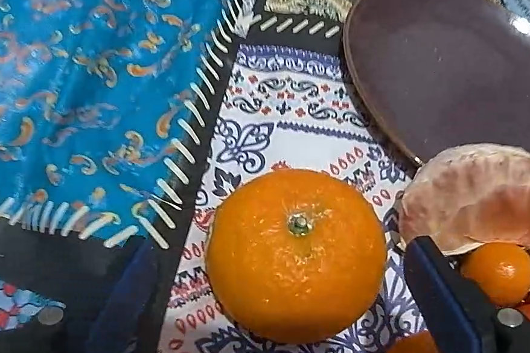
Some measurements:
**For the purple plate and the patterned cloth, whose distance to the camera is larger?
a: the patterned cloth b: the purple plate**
b

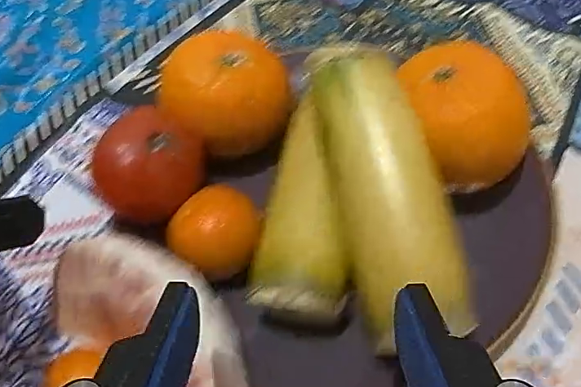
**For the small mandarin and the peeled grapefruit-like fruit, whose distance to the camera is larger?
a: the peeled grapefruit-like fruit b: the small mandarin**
b

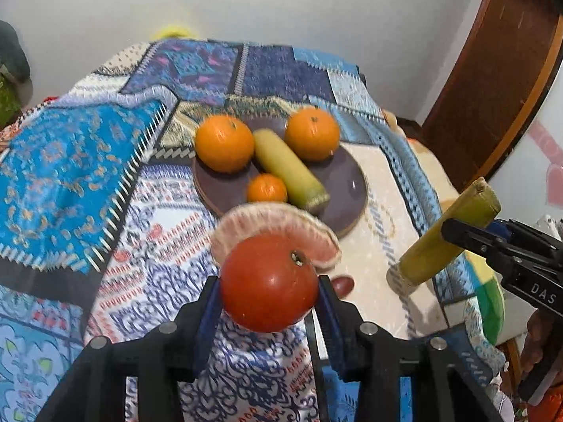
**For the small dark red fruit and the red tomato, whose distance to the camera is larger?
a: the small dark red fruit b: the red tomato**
a

